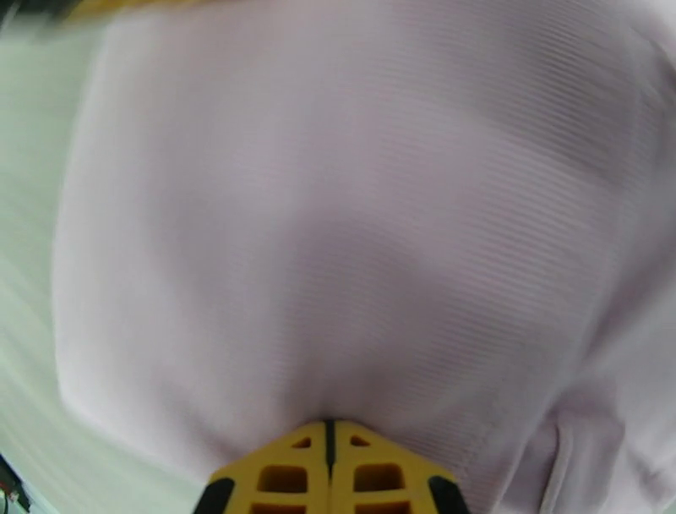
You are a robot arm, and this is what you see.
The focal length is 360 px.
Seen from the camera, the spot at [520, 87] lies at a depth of 7.4 cm.
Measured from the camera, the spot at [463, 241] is 7.7 cm away.
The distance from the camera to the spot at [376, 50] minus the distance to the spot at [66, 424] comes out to -4.0 cm.
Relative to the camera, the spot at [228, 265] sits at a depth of 9.2 cm.
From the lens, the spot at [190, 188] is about 9.3 cm away.
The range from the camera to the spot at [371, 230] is 8.1 cm.
